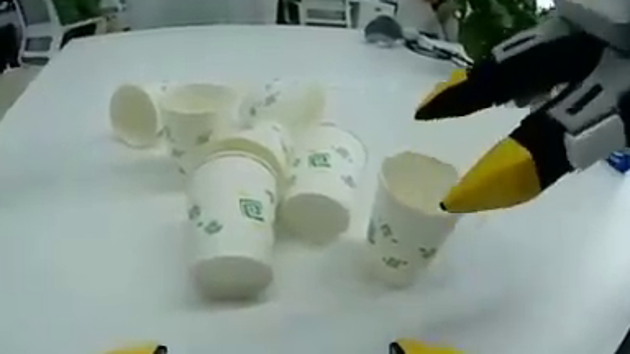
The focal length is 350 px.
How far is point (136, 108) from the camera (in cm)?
36.3
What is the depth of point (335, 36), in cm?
102.6
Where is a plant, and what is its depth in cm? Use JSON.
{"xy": [491, 13], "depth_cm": 61.3}
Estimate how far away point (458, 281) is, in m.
0.257
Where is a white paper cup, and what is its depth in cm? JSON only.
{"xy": [232, 195], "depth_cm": 22.7}
